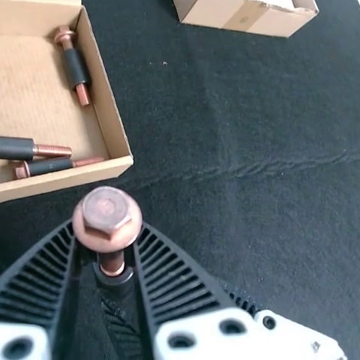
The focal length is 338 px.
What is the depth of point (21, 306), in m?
0.083
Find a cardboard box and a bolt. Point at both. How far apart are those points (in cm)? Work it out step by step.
Cardboard box: pixel (3, 83), depth ≈ 30.3 cm
Bolt: pixel (108, 216), depth ≈ 10.2 cm
Offset in the image plane ≈ 14.9 cm
Depth offset = 30.3 - 10.2 = 20.1 cm
Total distance = √(offset in the image plane² + depth offset²) = √(14.9² + 20.1²) = 25.0 cm
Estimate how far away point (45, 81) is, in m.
0.320
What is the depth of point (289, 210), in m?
0.356
